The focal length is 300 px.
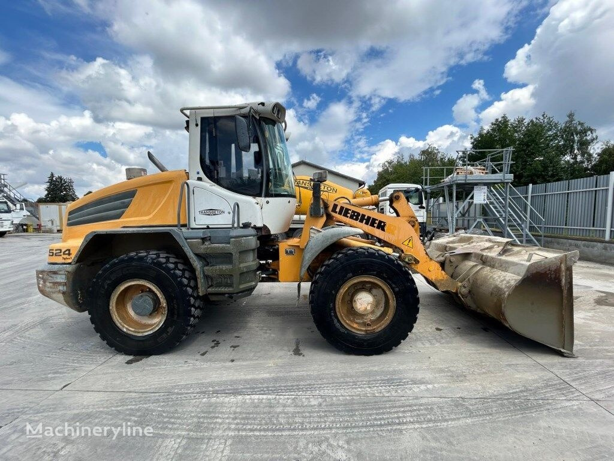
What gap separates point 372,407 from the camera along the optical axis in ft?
7.64

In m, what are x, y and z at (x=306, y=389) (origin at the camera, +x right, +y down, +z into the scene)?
(-0.01, 1.34, 2.56)

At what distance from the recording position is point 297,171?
2294 centimetres

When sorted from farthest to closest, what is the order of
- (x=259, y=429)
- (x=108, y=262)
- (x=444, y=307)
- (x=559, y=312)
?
(x=444, y=307)
(x=108, y=262)
(x=559, y=312)
(x=259, y=429)

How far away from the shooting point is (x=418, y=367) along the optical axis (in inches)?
113

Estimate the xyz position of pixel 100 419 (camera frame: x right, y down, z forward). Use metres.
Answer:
(-1.53, 1.40, 2.25)

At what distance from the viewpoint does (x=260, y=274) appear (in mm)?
3635

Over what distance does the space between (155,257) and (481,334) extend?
3.79 metres

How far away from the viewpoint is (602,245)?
8297 mm

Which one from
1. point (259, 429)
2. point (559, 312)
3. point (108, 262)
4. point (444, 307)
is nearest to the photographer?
point (259, 429)

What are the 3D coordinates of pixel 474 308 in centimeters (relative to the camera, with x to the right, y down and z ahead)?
(205, 96, 372)

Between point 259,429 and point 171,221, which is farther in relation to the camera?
point 171,221

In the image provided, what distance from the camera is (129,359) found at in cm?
314

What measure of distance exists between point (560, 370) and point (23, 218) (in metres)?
32.3

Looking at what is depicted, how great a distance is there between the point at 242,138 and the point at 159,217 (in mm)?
1345

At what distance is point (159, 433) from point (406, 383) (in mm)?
1945

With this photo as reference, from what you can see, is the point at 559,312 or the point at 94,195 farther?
the point at 94,195

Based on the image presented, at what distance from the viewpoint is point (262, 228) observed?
3.63m

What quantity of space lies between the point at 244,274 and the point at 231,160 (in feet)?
4.33

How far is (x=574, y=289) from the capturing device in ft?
18.1

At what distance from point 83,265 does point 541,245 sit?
1263 cm

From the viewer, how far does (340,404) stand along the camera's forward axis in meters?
2.37

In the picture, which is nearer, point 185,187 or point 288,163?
point 185,187
